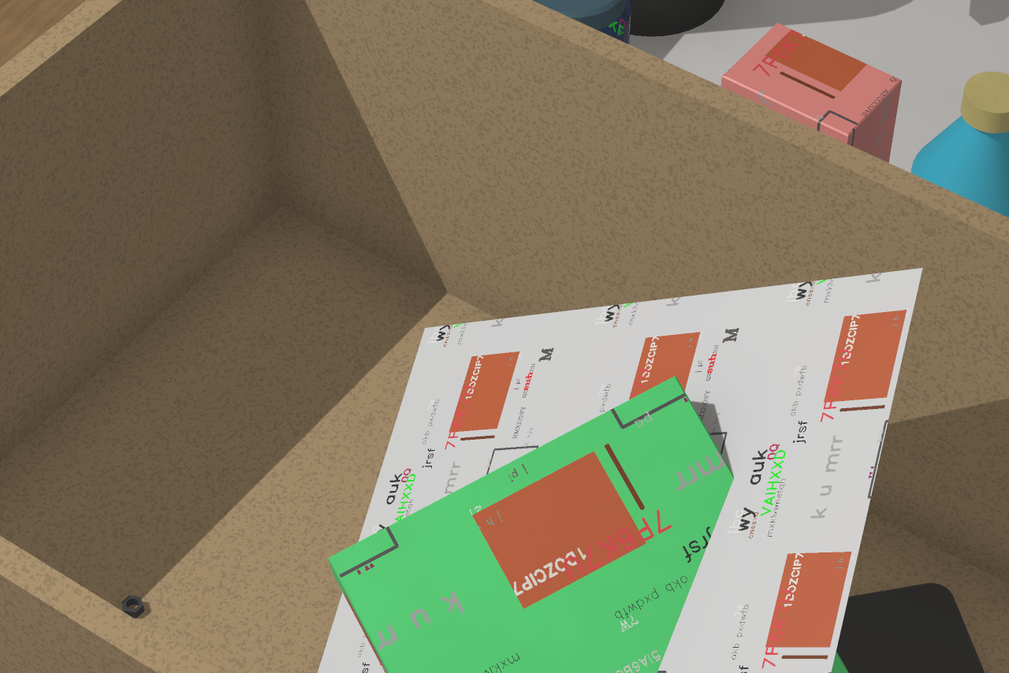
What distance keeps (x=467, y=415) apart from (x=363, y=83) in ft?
0.65

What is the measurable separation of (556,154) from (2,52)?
1.43 meters

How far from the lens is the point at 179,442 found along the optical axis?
50.95 inches

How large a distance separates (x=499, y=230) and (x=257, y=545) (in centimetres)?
20.7

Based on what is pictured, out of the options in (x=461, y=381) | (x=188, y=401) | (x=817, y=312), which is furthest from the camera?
(x=188, y=401)

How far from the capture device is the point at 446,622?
1053mm

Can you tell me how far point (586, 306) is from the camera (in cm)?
129.9

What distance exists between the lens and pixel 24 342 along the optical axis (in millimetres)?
1255

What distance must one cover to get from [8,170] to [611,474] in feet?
1.08

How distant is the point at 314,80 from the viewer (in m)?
1.32

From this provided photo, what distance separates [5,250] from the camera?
1.21 metres

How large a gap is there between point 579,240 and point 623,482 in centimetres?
22.7

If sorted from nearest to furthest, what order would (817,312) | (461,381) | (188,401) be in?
(817,312), (461,381), (188,401)

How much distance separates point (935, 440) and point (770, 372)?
0.15 meters

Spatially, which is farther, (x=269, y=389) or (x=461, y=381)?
(x=269, y=389)

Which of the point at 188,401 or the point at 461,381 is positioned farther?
the point at 188,401

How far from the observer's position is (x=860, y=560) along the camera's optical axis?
1.24 m

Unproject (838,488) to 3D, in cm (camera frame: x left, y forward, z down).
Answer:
(-13.7, 103.0, 6.3)

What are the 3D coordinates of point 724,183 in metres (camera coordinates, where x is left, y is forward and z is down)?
(-0.103, 1.175, -0.072)

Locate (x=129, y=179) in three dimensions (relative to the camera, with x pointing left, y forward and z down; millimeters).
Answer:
(190, 1271, -80)

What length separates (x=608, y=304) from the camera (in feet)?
4.22

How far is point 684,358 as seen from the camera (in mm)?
1126

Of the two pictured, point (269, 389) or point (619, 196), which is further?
point (269, 389)
